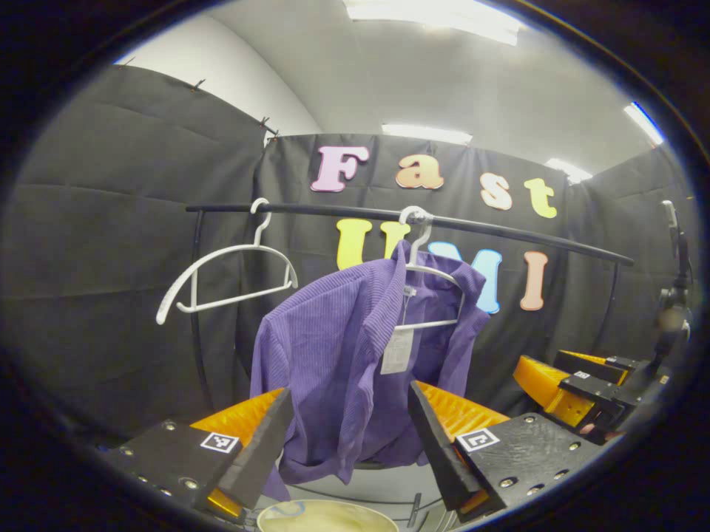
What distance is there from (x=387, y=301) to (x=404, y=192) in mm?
939

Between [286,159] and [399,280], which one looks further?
[286,159]

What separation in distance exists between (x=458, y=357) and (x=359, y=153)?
3.883 ft

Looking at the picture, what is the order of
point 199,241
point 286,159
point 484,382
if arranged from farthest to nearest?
1. point 286,159
2. point 484,382
3. point 199,241

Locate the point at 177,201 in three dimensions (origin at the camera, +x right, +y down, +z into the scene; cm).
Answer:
(-75.5, -32.3, 76.8)

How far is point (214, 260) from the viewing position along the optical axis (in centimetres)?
97.3

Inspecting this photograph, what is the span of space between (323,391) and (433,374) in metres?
0.274

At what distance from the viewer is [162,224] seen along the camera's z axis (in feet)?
2.311

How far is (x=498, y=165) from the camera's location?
91.1 centimetres

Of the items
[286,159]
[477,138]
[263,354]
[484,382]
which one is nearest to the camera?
[263,354]

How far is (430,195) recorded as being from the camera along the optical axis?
1003 mm

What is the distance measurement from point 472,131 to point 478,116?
31.9cm

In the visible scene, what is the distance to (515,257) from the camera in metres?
0.819

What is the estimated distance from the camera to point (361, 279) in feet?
0.930

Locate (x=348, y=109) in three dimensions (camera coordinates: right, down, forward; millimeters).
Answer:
(-47, -2242, 2362)

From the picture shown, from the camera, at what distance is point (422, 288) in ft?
1.249

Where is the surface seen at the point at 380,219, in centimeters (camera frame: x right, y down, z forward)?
(4.0, -8.2, 35.7)

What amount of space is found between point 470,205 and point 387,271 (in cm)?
84.3

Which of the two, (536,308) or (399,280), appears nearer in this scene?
(399,280)

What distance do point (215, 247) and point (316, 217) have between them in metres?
0.525

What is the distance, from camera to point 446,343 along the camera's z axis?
0.424m

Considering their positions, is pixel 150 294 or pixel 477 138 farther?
pixel 477 138

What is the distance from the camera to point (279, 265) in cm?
108.8
